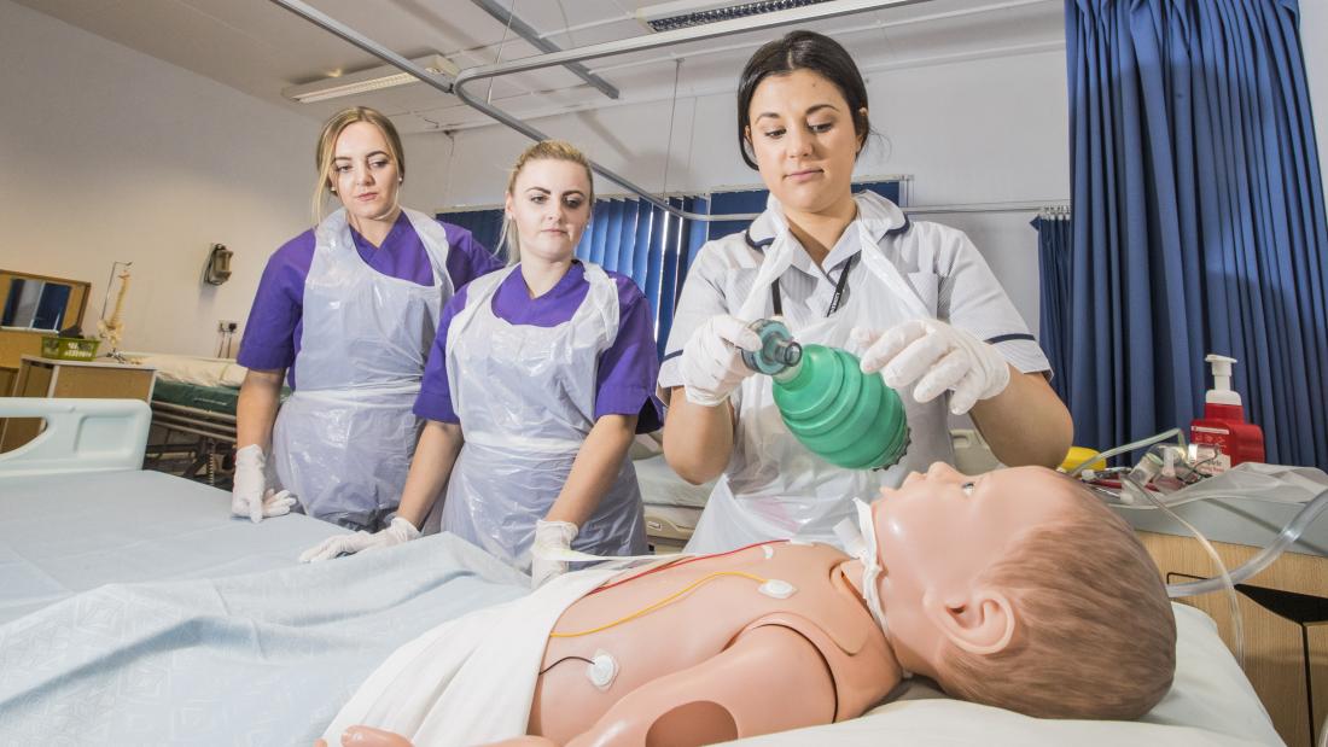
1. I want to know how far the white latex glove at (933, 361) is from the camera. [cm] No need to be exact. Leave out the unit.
82
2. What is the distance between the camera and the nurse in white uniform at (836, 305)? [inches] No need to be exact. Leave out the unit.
42
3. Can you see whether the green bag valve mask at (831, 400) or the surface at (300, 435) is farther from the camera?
surface at (300, 435)
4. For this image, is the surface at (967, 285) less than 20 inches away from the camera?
No
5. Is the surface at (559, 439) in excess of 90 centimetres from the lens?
Yes
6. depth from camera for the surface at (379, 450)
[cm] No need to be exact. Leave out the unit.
151
